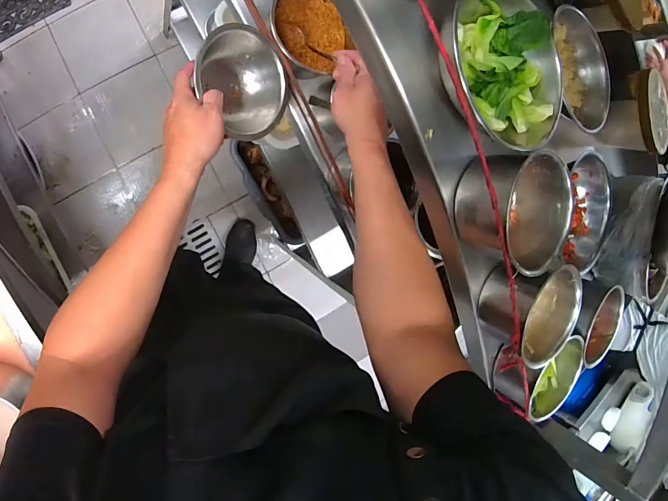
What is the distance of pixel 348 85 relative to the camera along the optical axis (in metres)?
0.47

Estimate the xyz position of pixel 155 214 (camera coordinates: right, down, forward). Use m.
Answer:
(-0.182, -0.036, 0.385)

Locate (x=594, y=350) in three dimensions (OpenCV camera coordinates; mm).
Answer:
(437, 170, 549)

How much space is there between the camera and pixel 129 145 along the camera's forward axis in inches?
49.93

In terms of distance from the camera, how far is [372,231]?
46.4 centimetres

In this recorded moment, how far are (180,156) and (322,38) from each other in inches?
13.73

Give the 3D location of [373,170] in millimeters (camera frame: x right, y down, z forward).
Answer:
(49, -94, 480)

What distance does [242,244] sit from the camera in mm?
1515

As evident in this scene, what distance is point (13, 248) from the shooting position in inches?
25.85

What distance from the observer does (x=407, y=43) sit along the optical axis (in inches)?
14.01

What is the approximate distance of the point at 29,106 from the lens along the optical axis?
1.07 meters

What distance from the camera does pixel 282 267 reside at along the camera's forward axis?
1.65 m

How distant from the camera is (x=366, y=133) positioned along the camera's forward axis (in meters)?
0.47
